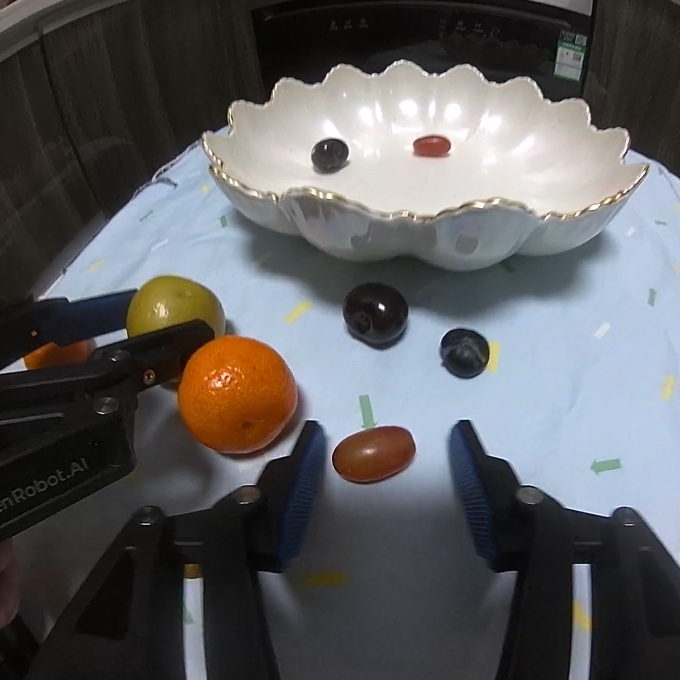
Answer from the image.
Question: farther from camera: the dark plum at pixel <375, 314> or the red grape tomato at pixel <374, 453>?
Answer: the dark plum

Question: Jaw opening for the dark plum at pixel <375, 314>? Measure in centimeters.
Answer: approx. 2.9 centimeters

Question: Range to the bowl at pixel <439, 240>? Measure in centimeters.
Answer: approx. 12.1 centimeters

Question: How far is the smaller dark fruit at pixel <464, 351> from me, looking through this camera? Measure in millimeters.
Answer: approx. 137 millimeters

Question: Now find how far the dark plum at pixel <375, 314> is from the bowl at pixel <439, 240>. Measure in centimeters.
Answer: approx. 4.0 centimeters

